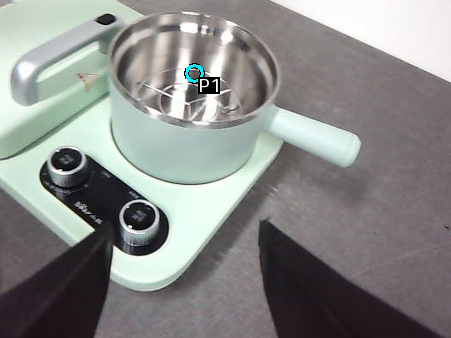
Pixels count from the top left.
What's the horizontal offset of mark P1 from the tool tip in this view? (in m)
Right by 0.009 meters.

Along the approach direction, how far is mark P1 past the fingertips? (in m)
0.301 meters.

